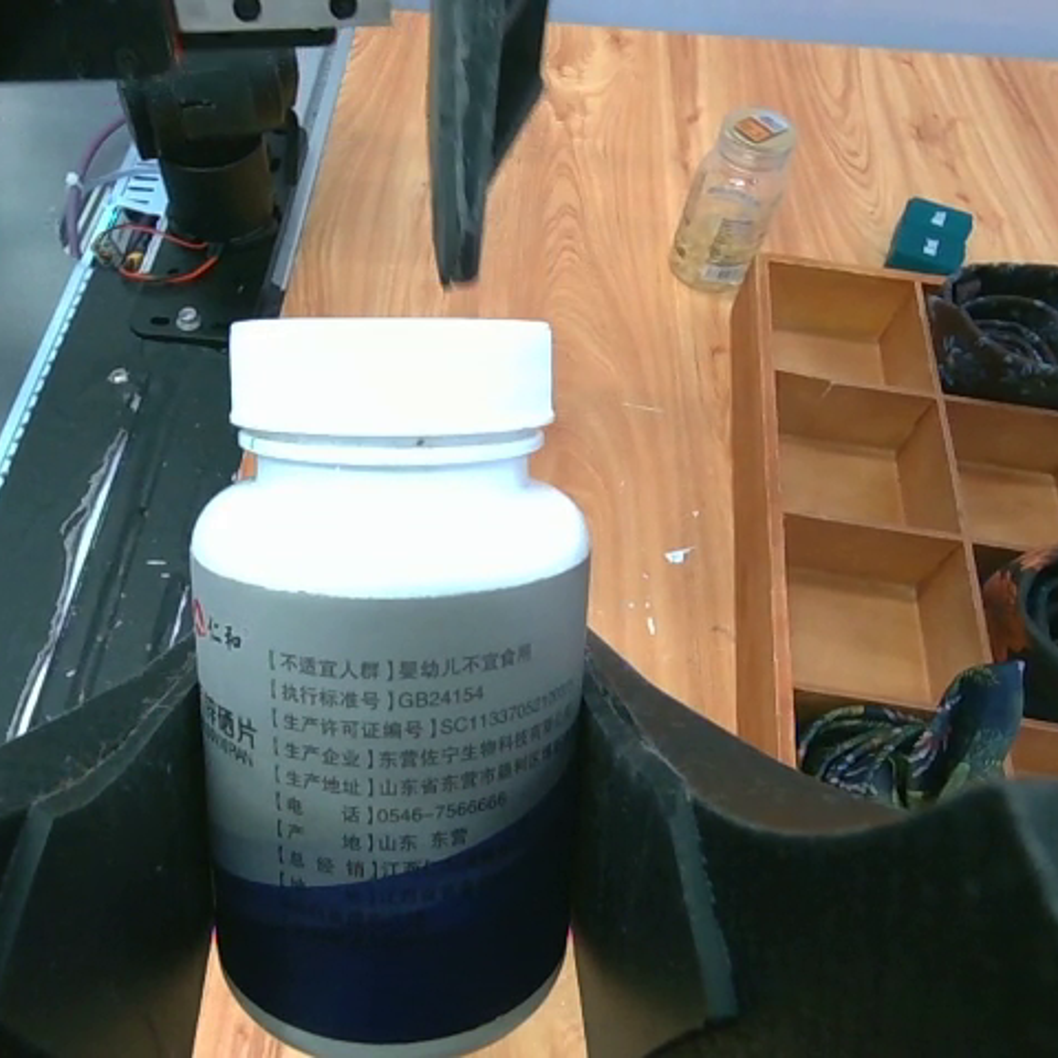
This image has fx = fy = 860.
<question>Looking at this photo, what's the depth of the white cap at (307,375)? Answer in millimetres.</question>
<answer>Roughly 89 millimetres</answer>
<question>What's the minimum gripper opening that fits around the white cap at (307,375)? Answer in millimetres.</question>
<answer>Roughly 12 millimetres</answer>
<question>Could you estimate how far the bottle at (391,583) is from the camera? Answer in millimetres.</question>
<answer>Roughly 87 millimetres</answer>
<question>Tell me the actual length of the white cap at (307,375). Answer in millimetres.</question>
<answer>Roughly 35 millimetres</answer>
